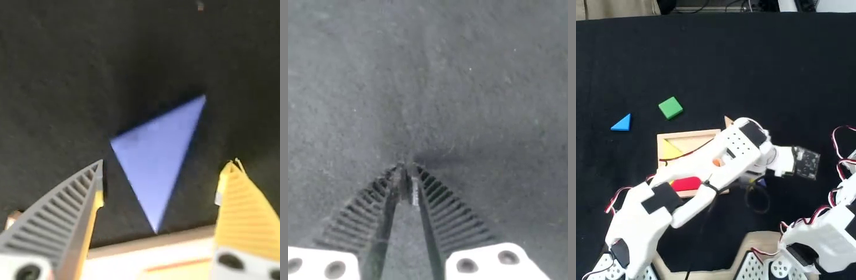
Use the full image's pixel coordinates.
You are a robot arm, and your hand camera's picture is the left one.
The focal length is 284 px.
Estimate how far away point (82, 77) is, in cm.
12.7
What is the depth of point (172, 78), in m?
0.120
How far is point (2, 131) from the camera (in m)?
0.145
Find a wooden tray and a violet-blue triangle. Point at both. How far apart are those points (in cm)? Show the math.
Wooden tray: pixel (171, 248), depth ≈ 14.2 cm
Violet-blue triangle: pixel (156, 151), depth ≈ 13.2 cm
Gap across the image ≈ 5.0 cm
Depth gap = 14.2 - 13.2 = 1.0 cm
Distance = √(gap across the image² + depth gap²) = √(5.0² + 1.0²) = 5.1 cm
